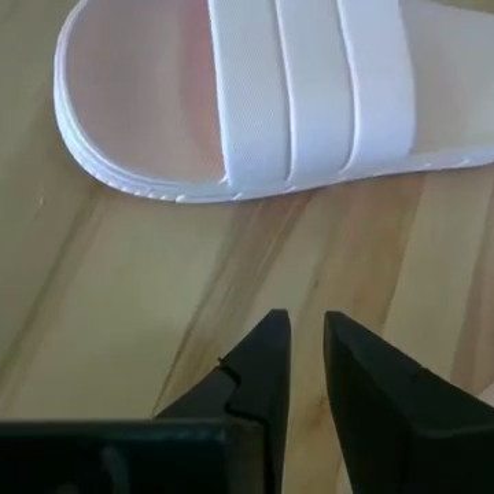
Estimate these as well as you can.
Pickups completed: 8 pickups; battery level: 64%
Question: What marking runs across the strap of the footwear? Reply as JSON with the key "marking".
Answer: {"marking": "raised ridges"}

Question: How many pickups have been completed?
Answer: 8 pickups have been completed.

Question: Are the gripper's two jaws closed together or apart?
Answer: The two jaws are apart, with a gap between them.

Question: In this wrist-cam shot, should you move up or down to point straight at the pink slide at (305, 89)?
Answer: up

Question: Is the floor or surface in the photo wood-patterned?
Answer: Yes, it is wood-patterned.

